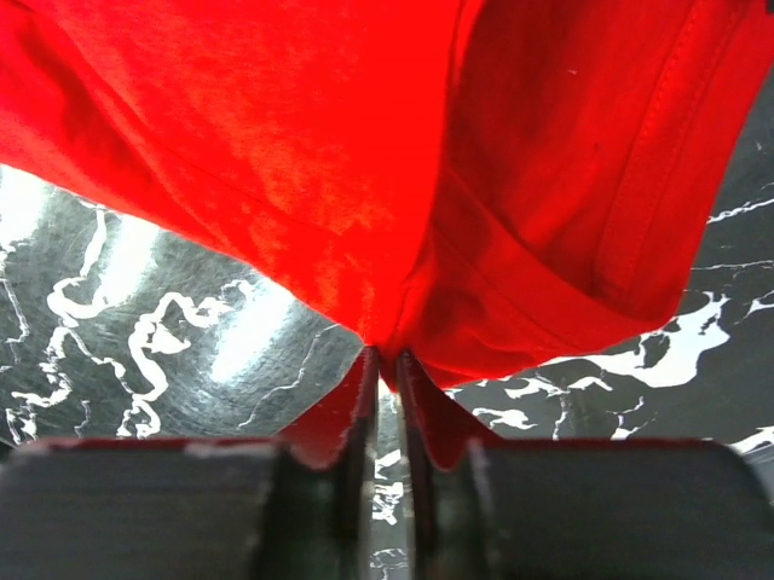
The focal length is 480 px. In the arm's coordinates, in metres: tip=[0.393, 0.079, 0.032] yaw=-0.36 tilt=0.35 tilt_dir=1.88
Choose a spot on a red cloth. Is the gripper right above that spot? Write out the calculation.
Red cloth: pixel (477, 180)
Where the gripper would land: (391, 341)
Gap right in the picture ≈ 0.021 m
Gap up in the picture ≈ 0.051 m
Picture right, in the arm's axes = (cos(yaw), sin(yaw)) = (cos(-0.36), sin(-0.36)) = (0.936, -0.352)
Picture up, in the arm's axes = (-sin(yaw), cos(yaw)) = (0.352, 0.936)
Move = gap right · picture right + gap up · picture up = 0.021 · (0.936, -0.352) + 0.051 · (0.352, 0.936) = (0.038, 0.040) m
New position = tip + move = (0.393, 0.079) + (0.038, 0.040) = (0.431, 0.119) m
Distance to move = √(0.038² + 0.040²) = 0.055 m
Lined up (within 0.02 m)? 0.055 ≥ 0.02, so no
